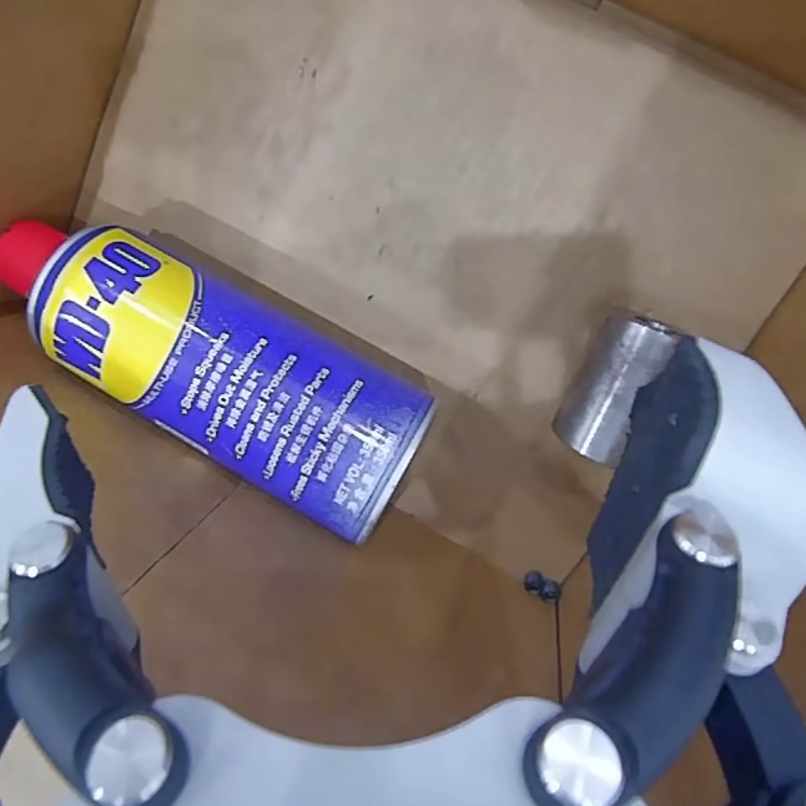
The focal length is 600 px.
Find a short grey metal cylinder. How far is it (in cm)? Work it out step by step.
Location: (633, 347)
Edges: (578, 452), (647, 317)
Size in pixels = √((647 − 578)² + (452 − 317)²) = 152 px
Real size ≈ 5.3 cm
Depth = focal length × real size ÷ size in pixels = 600 × 5.3 ÷ 152 = 20.9 cm
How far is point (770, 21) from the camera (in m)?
0.160
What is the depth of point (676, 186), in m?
0.215
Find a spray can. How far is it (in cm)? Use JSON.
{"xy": [306, 419], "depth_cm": 20.8}
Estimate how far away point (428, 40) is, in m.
0.226
